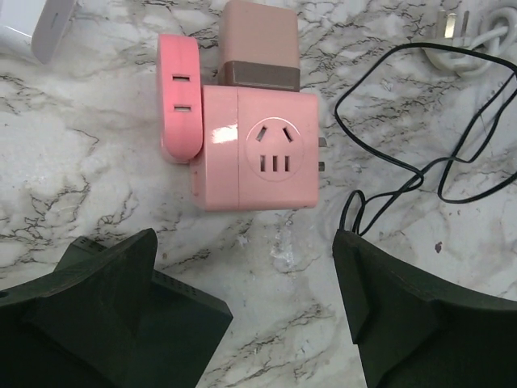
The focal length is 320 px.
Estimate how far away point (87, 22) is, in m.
0.18
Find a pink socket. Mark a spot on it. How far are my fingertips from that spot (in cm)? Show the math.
Where the fingertips would meet: pixel (246, 238), depth ≈ 14.9 cm
Pink socket: pixel (178, 76), depth ≈ 13.5 cm
Forward = object depth − fingertip depth = 13.5 − 14.9 = -1.4 cm
Right of the fingertips ≈ -2.9 cm
Down from the fingertips ≈ -7.1 cm
Total distance = √(forward² + right² + down²) = √((-1.4)² + (-2.9)² + (-7.1)²) = 7.8 cm
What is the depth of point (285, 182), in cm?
15.7
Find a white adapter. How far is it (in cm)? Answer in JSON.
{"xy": [33, 24], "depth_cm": 13.5}
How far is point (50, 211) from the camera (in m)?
0.18
